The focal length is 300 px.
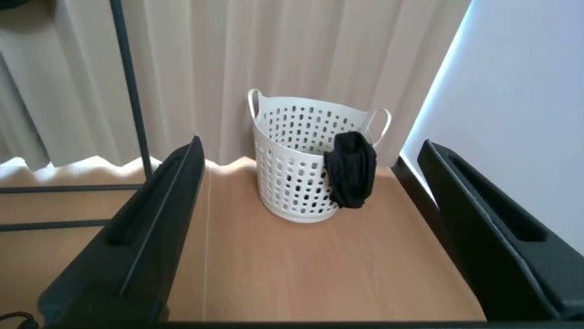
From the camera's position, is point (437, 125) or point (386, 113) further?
point (437, 125)

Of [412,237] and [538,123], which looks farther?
[412,237]

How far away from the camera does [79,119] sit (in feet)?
3.379

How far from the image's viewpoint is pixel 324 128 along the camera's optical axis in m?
1.193

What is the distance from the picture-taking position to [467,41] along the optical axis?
3.237ft

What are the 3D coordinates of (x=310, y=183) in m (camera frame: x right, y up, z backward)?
(0.061, -0.057, -0.924)

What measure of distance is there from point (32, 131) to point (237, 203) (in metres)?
0.720

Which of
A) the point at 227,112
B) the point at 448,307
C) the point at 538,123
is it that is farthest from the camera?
the point at 227,112

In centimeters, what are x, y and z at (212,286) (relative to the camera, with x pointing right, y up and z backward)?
(-22.5, -34.7, -84.6)

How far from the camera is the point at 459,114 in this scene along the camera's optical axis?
1019 millimetres

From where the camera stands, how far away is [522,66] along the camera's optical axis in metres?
0.806

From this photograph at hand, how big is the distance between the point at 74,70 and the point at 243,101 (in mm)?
531

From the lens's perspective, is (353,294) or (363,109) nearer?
(353,294)

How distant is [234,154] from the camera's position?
1231 mm

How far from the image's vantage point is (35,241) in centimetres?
87.3

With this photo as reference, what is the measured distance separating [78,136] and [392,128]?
3.968 feet

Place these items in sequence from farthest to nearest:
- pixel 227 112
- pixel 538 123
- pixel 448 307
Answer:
pixel 227 112 > pixel 448 307 > pixel 538 123

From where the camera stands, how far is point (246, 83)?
1060 mm

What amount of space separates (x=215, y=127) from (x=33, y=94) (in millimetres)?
559

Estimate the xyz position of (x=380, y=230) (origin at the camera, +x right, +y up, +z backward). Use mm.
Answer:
(330, -244, -1102)

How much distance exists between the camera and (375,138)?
1060mm

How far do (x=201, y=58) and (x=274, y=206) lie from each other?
1.824 feet

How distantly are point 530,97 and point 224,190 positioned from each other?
3.298ft
